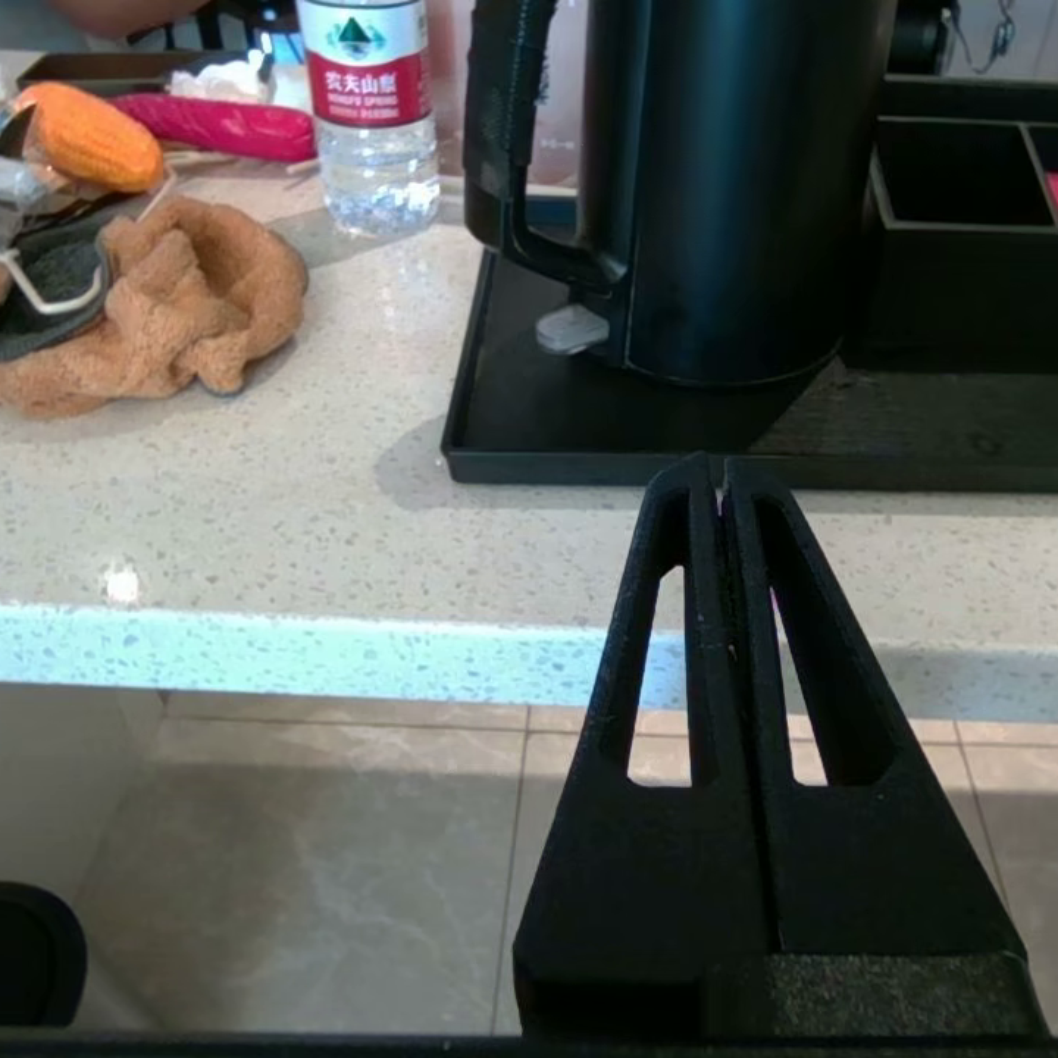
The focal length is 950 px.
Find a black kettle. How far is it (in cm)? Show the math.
Pixel: (709, 259)
Endpoints: (466, 193), (863, 193)
Apparent size = 863 - 466 = 397 px
Real size: about 17.1 cm
Depth = focal length * real size / apparent size = 950 * 17.1 / 397 = 40.9 cm
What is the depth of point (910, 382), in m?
0.458
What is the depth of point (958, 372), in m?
0.466
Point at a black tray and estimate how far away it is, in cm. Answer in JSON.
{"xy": [989, 420], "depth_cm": 43.6}
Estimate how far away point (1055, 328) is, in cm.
47.5
